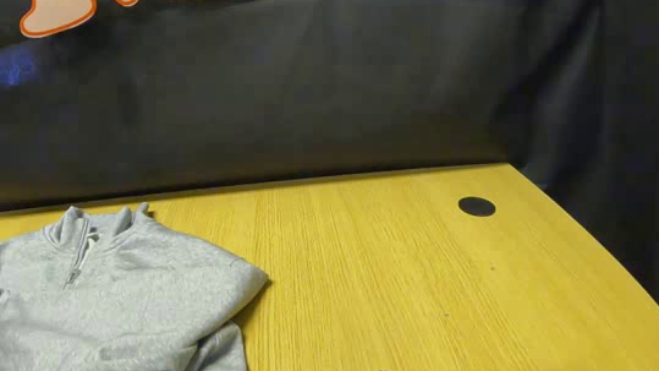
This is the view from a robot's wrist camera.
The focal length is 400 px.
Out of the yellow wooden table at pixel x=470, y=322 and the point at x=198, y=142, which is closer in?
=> yellow wooden table at pixel x=470, y=322
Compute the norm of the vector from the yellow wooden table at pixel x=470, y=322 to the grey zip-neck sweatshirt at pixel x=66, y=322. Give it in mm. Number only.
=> 424
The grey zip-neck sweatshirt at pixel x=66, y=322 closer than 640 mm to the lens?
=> Yes
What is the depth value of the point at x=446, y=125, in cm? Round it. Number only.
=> 65
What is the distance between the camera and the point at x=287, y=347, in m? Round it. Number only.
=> 0.34
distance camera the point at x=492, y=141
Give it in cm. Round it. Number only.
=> 68
